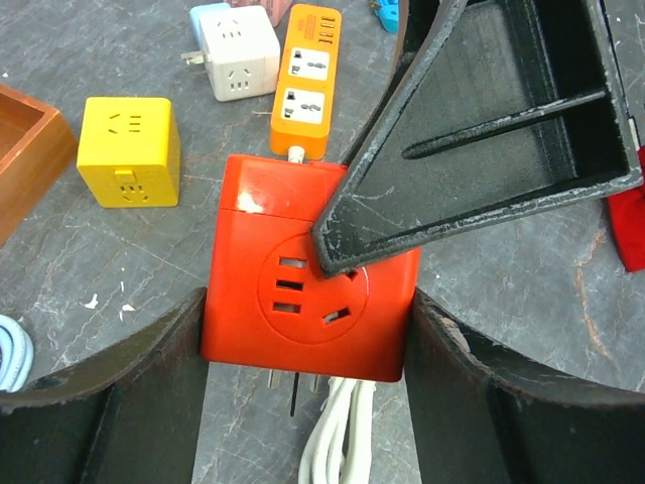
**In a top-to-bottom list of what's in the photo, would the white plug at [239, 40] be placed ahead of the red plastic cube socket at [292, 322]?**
yes

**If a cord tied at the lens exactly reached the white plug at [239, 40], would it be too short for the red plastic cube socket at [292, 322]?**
no

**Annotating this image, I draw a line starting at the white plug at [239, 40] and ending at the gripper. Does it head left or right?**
right

